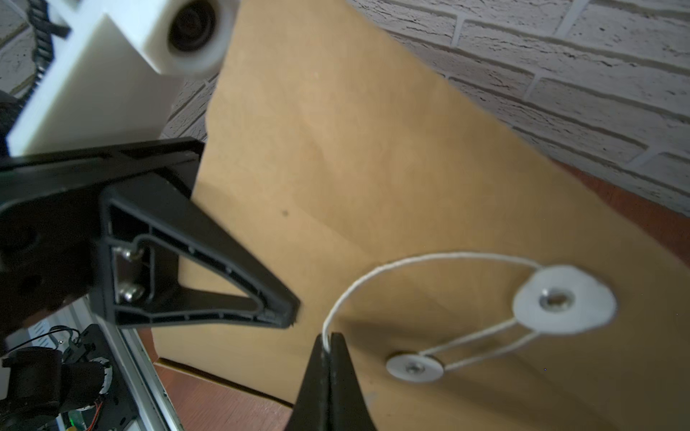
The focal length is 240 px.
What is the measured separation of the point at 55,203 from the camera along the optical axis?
7.7 centimetres

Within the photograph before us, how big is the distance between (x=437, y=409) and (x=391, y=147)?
0.134m

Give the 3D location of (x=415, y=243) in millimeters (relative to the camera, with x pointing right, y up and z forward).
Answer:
(25, -9, 72)

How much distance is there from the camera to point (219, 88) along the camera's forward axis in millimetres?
66

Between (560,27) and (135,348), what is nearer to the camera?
(560,27)

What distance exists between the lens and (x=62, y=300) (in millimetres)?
103

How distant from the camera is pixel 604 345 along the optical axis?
7.6 centimetres

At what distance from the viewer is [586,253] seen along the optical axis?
63mm

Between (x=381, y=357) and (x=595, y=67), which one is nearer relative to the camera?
(x=381, y=357)

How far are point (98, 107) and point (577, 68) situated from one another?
1.558 feet

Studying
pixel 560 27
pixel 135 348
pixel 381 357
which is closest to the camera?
pixel 381 357

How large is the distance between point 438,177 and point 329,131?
30 mm

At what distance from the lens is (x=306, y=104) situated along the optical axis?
6.2 centimetres

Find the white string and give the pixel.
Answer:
(431, 256)

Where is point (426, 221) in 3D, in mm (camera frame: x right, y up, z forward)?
(26, -3, 68)

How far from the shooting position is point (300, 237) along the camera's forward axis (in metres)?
0.083

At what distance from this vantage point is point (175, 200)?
93 millimetres

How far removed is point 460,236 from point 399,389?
0.092 metres
